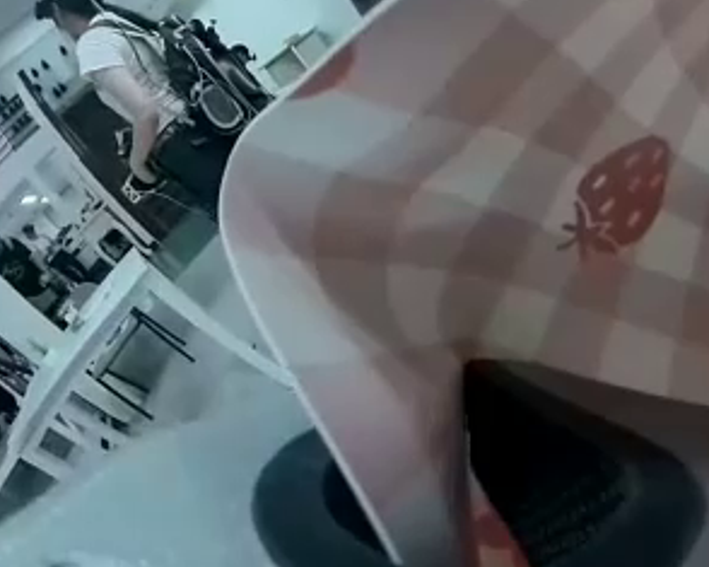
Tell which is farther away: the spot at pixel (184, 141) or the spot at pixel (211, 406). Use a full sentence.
In terms of distance to the camera, between the spot at pixel (184, 141) and the spot at pixel (211, 406) the larger belongs to the spot at pixel (211, 406).
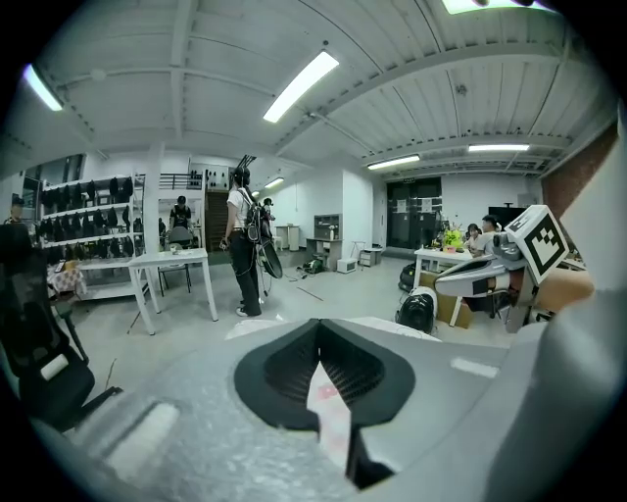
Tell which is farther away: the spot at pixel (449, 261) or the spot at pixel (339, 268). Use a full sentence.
In terms of distance to the camera, between the spot at pixel (449, 261) and the spot at pixel (339, 268) the larger belongs to the spot at pixel (339, 268).
